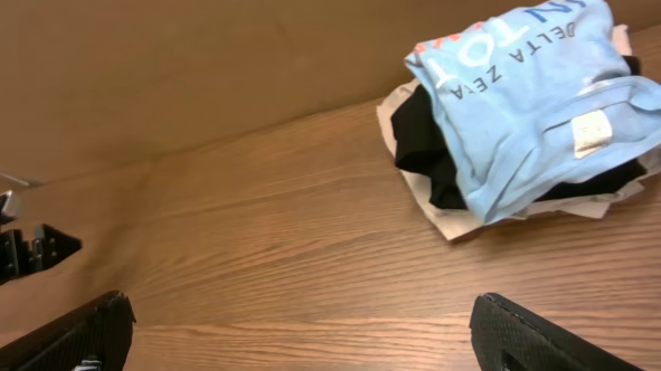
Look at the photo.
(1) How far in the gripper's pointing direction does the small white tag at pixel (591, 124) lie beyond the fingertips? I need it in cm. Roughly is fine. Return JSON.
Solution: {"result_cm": 24}
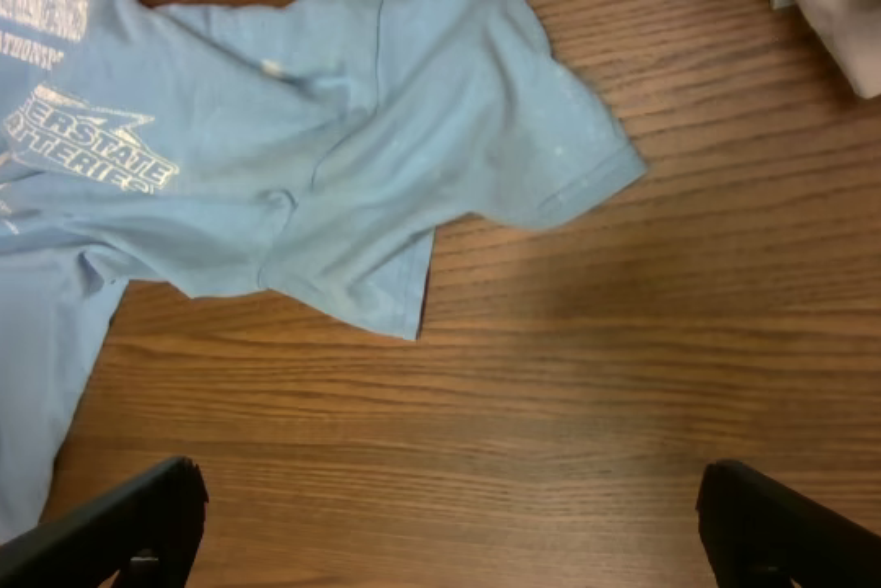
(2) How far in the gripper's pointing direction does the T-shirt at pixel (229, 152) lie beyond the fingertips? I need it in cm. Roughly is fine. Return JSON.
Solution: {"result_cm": 24}
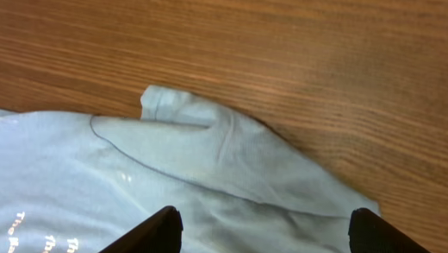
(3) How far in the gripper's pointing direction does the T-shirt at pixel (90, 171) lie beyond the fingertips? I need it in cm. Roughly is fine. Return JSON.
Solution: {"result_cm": 12}
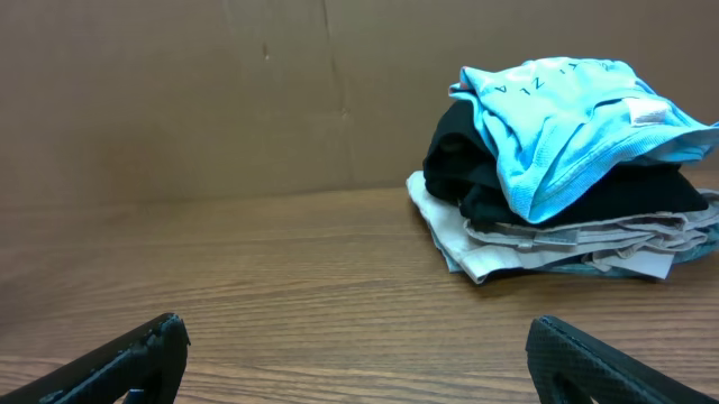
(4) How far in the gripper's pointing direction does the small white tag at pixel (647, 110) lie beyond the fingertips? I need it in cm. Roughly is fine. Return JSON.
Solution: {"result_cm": 22}
